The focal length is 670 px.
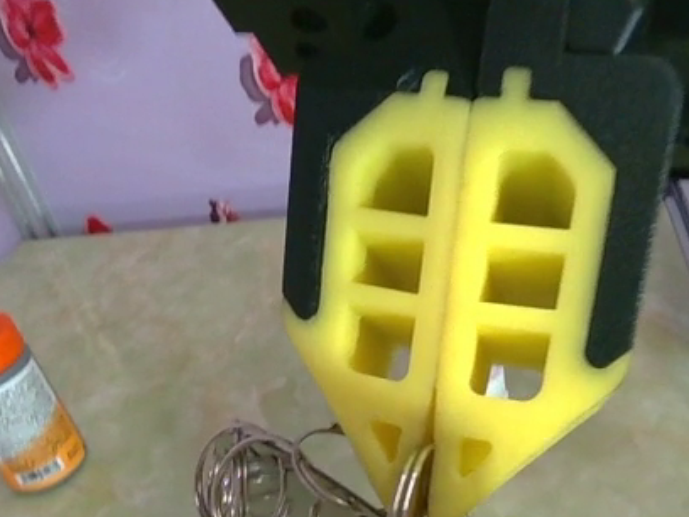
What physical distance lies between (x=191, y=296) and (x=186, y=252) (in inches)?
3.84

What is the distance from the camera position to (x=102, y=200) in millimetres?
824

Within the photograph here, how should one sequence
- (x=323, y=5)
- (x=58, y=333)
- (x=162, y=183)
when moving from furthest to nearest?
(x=162, y=183), (x=58, y=333), (x=323, y=5)

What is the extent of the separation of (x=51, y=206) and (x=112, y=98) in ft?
0.599

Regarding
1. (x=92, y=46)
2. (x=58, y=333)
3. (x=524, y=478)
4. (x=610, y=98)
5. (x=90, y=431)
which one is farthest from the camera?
(x=92, y=46)

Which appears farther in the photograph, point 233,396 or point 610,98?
point 233,396

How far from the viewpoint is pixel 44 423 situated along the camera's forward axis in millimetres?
403

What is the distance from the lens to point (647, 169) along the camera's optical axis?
83mm

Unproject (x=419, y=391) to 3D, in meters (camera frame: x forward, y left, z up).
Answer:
(0.094, -0.011, -0.019)

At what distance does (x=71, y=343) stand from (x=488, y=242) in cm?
55.3

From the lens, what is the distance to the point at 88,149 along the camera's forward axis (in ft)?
2.594

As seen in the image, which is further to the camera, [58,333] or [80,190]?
[80,190]

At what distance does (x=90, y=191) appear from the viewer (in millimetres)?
822

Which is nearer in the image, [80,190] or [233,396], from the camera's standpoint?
[233,396]

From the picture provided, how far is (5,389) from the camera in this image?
38.2cm

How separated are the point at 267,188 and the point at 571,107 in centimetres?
69.0

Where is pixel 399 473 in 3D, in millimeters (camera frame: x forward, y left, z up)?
(97, -8, -32)

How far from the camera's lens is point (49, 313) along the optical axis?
2.085 feet

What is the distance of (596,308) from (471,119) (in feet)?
0.099

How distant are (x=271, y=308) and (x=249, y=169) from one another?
25.0 centimetres

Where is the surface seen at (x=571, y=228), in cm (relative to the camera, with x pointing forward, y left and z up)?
(8.7, -3.0, 0.4)

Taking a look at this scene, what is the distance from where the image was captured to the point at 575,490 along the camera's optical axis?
1.091ft

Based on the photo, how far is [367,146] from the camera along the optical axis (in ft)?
0.313
